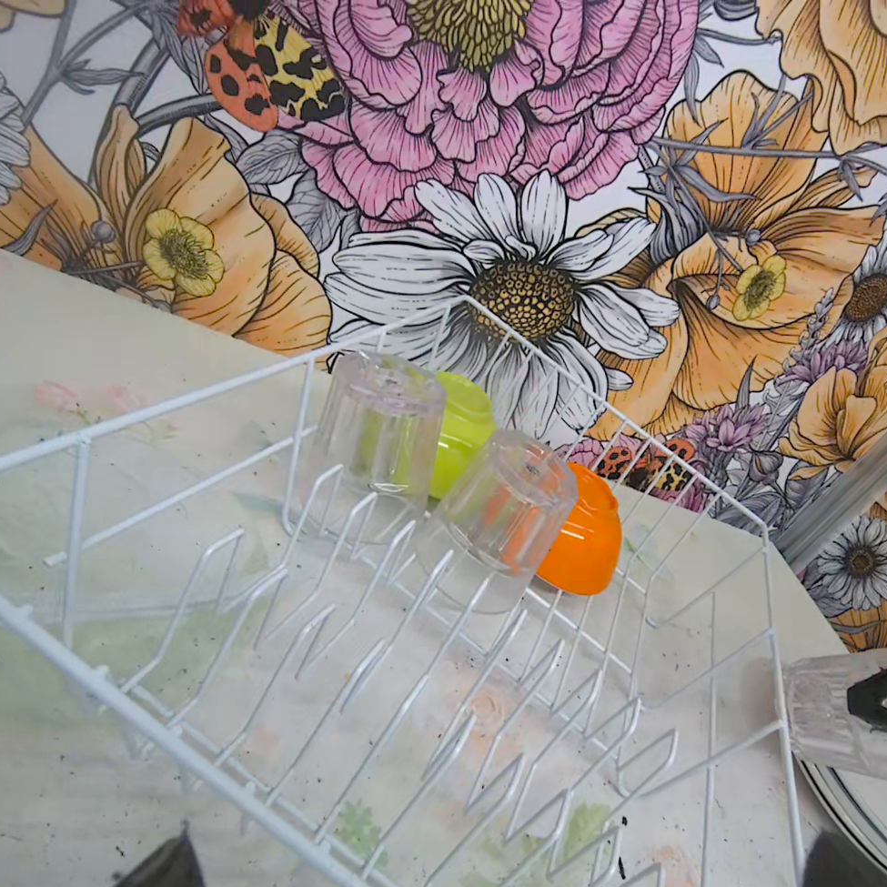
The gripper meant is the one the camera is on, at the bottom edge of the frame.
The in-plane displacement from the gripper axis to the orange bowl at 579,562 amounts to 6.0 centimeters right and 14.4 centimeters down.
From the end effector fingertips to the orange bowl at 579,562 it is 37.7 centimeters.
